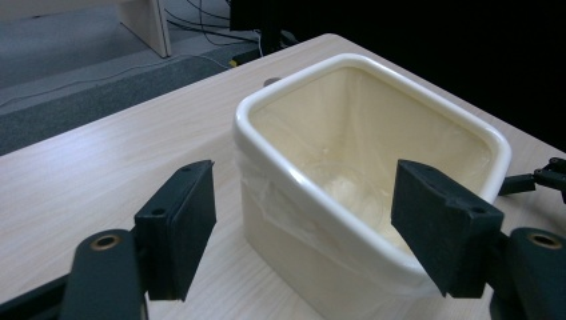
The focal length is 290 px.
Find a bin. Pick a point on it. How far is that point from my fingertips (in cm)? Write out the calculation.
Where the fingertips would meet: at (307, 179), depth ~ 11.4 cm
Bin: at (345, 118), depth ~ 30.4 cm
Ahead = object depth - fingertip depth = 30.4 - 11.4 = 19.0 cm
Right of the fingertips ~ 5.5 cm
Down from the fingertips ~ -5.2 cm
Distance = sqrt(ahead**2 + right**2 + down**2) = sqrt(19.0**2 + 5.5**2 + (-5.2)**2) = 20.5 cm
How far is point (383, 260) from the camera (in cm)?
14.2
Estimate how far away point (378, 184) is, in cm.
32.3
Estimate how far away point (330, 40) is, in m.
0.63
